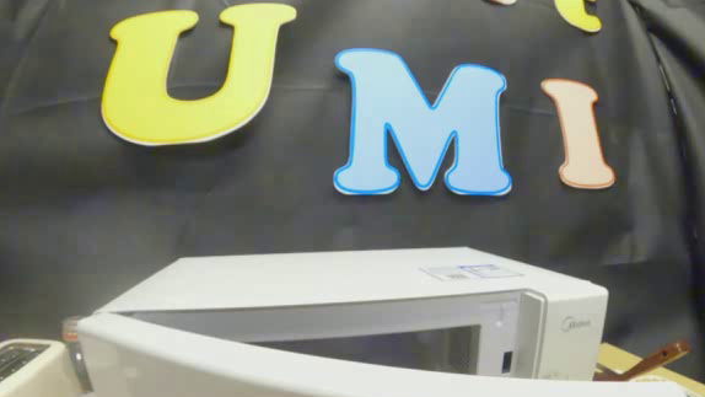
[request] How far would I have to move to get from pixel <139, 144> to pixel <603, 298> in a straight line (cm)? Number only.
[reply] 70.5
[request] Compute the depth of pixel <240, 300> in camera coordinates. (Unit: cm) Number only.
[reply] 28.7
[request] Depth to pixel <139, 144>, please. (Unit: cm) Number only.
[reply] 60.1
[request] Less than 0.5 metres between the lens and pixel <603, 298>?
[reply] yes
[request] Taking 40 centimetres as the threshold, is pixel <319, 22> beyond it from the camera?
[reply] yes
